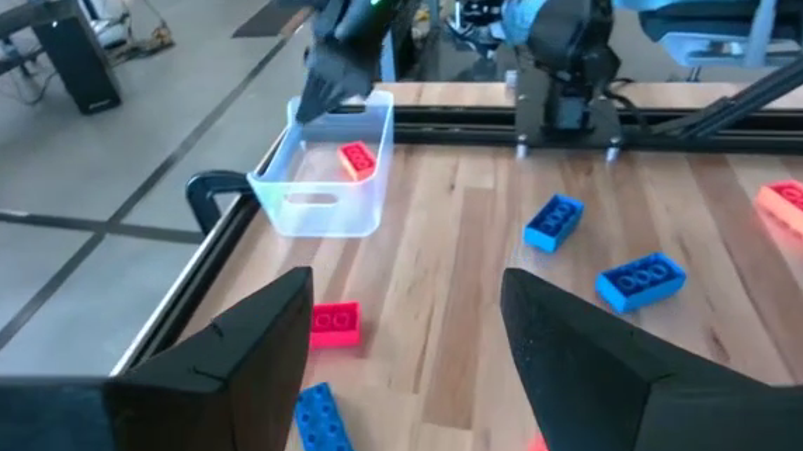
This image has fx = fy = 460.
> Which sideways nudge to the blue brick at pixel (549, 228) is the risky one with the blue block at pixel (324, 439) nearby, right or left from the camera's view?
left
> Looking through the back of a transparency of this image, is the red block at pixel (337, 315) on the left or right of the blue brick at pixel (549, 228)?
right
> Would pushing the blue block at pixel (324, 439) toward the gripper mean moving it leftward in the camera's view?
no
